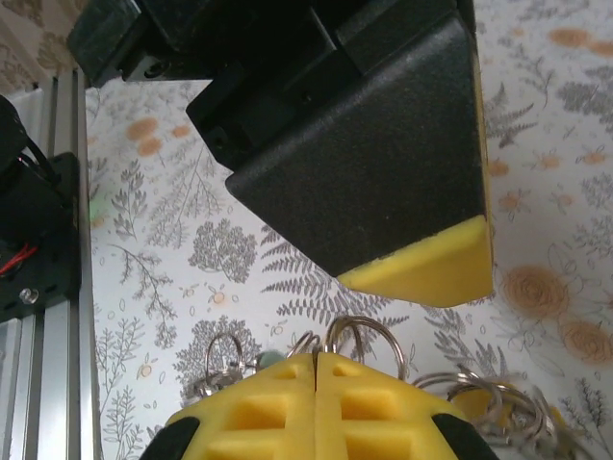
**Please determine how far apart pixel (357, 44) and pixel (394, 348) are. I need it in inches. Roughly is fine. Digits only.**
8

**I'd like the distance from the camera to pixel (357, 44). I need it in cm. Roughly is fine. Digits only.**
7

